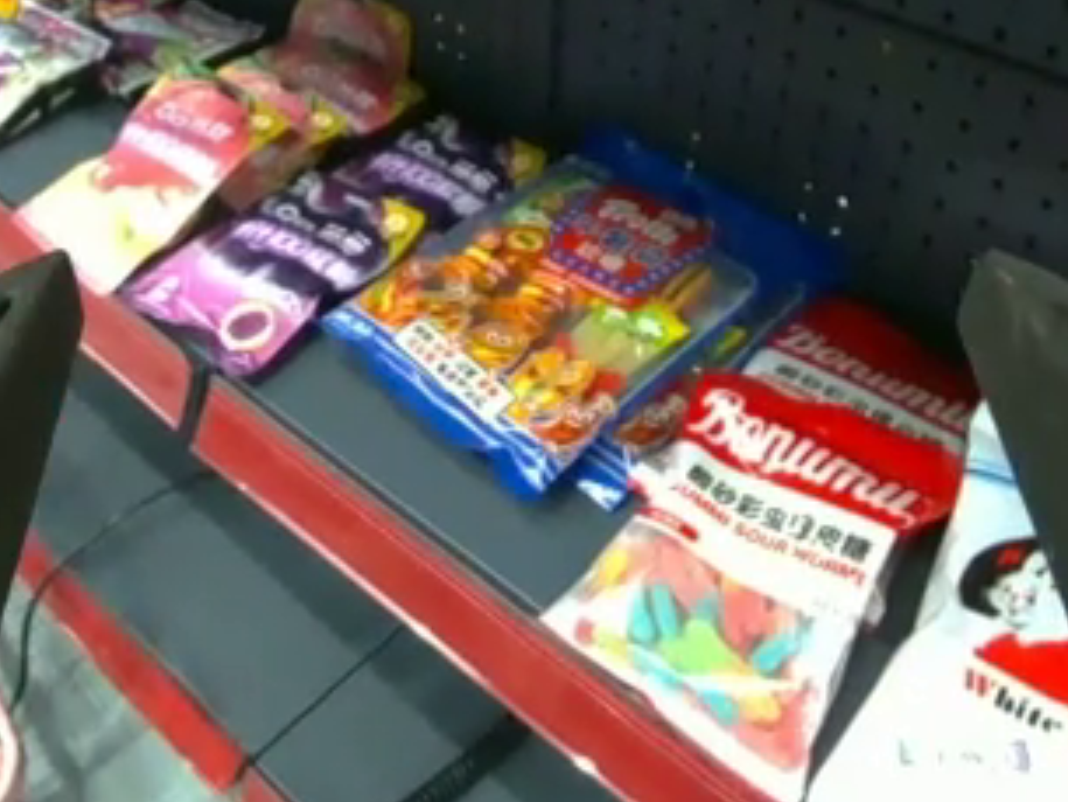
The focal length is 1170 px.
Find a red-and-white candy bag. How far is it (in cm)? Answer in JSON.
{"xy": [723, 597], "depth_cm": 50.5}
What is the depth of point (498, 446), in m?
0.56
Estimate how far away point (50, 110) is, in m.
0.84
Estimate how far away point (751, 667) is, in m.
0.49
